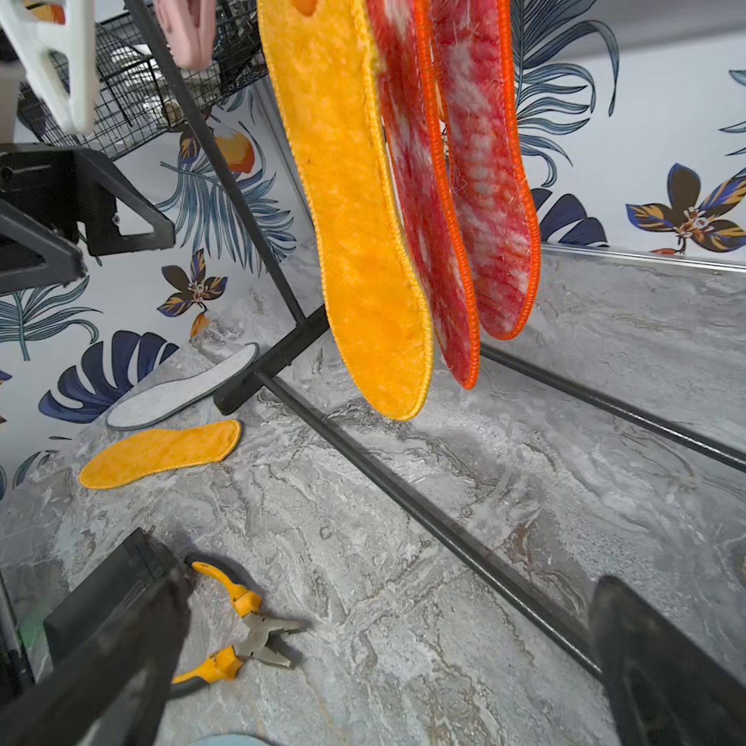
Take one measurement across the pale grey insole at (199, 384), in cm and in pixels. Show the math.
Physical span ≈ 24.8 cm
Edges: (109, 426), (256, 358)
Apparent span = √((256 − 109)² + (426 − 358)²) = 162 px
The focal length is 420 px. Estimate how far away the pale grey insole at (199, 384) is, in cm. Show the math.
Depth = focal length × physical span ÷ apparent span = 420 × 24.8 ÷ 162 = 64.3 cm
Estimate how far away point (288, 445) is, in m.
0.50
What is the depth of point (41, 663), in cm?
39.8
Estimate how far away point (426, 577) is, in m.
0.35
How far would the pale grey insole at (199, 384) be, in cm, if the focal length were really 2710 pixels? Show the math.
Depth = focal length × physical span ÷ apparent span = 2710 × 24.8 ÷ 162 = 414.9 cm
